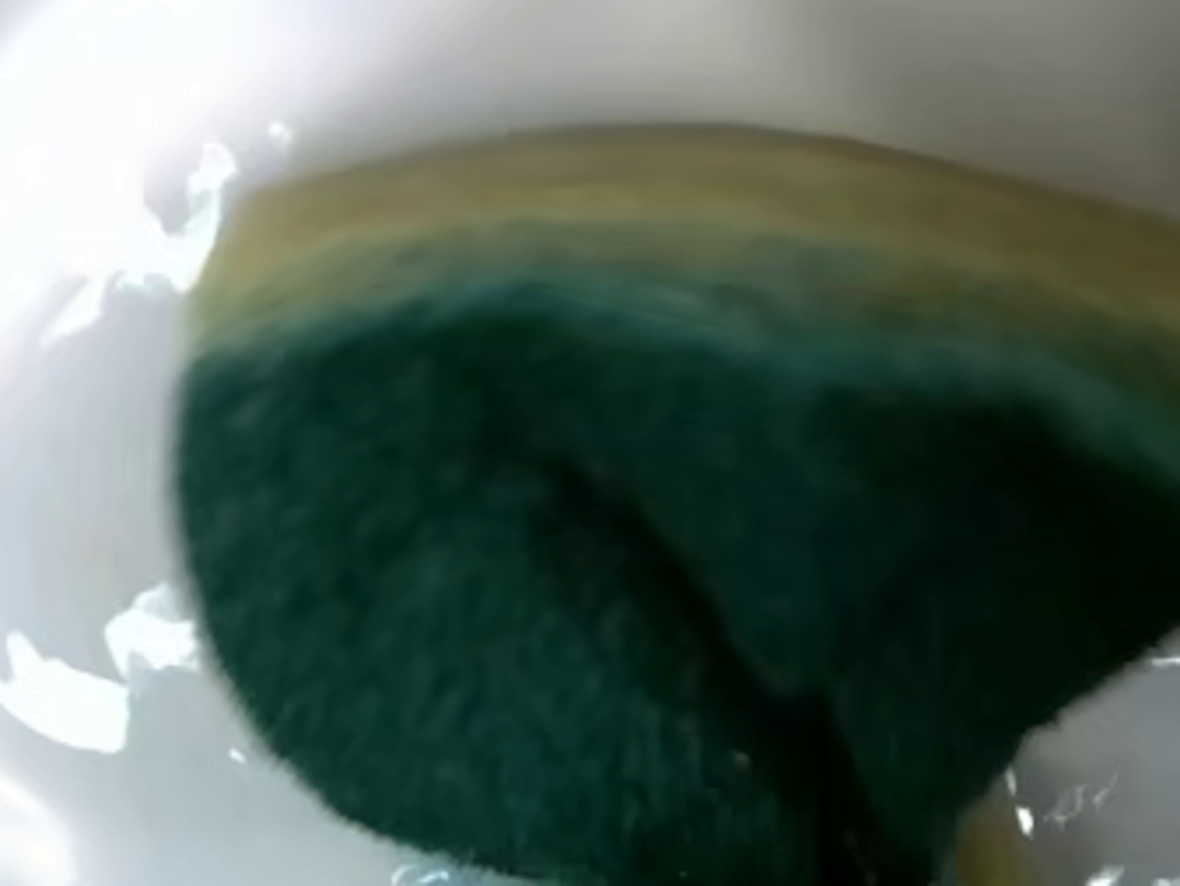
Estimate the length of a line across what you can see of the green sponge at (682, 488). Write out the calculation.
True size ≈ 8.9 cm
Edges: (205, 286), (1114, 672)
Size in pixels = √((1114 - 205)² + (672 - 286)²) = 988 px
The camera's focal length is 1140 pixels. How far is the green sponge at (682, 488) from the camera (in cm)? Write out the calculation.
Depth = focal length × true size / size in pixels = 1140 × 8.9 / 988 = 10.3 cm
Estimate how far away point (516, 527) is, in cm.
9.4
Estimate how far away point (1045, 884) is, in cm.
12.0
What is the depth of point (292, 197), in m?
0.089
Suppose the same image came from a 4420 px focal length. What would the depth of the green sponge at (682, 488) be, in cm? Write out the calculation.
Depth = focal length × true size / size in pixels = 4420 × 8.9 / 988 = 39.8 cm
